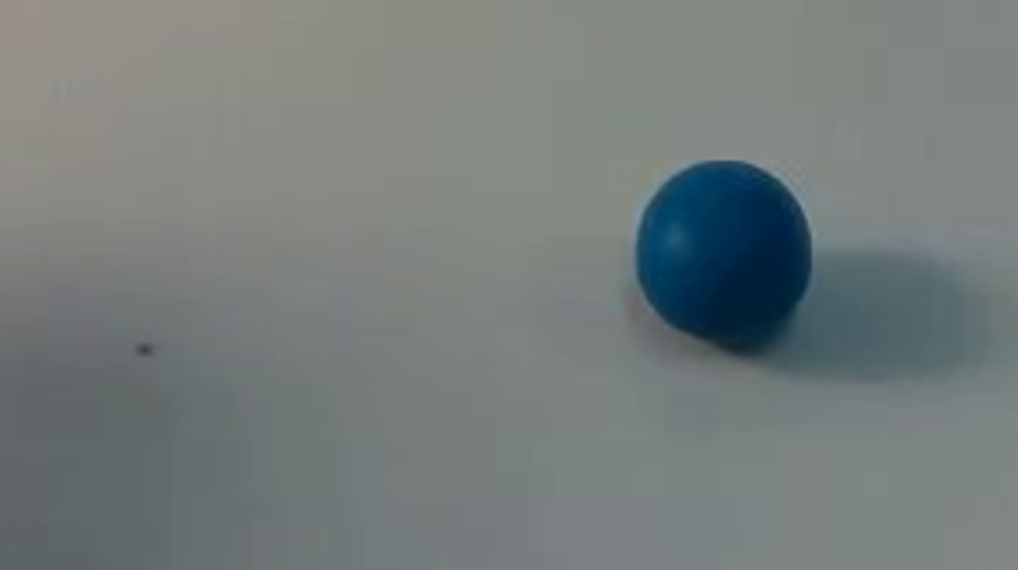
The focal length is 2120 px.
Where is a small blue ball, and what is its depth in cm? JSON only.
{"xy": [718, 253], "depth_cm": 48.8}
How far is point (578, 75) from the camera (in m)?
0.586
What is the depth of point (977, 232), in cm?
54.2
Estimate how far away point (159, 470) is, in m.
0.499
